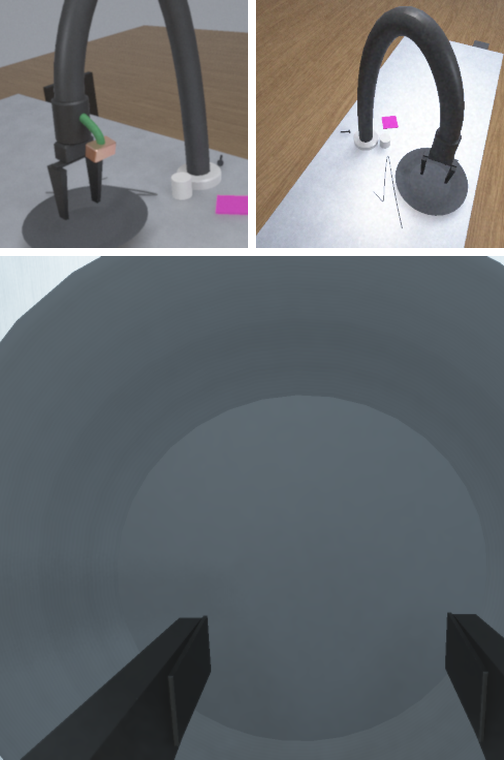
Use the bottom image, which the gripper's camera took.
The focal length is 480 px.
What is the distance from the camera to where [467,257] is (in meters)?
0.12

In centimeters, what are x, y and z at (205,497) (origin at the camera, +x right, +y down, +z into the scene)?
(-1.5, -0.4, 16.3)

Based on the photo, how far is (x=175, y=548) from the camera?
169 mm

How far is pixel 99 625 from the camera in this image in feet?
0.57

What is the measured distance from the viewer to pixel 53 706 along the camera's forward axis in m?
0.17

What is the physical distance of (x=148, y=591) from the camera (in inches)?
6.83

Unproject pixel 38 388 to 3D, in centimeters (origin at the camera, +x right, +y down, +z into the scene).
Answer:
(-5.9, -3.3, 14.6)

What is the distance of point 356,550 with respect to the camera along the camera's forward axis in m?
0.16

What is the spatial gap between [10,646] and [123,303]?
11.3 cm

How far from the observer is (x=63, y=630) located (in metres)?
0.17

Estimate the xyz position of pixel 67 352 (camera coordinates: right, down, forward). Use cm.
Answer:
(-5.0, -4.3, 14.2)

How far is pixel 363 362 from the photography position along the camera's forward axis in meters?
0.14

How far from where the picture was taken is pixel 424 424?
14.9cm
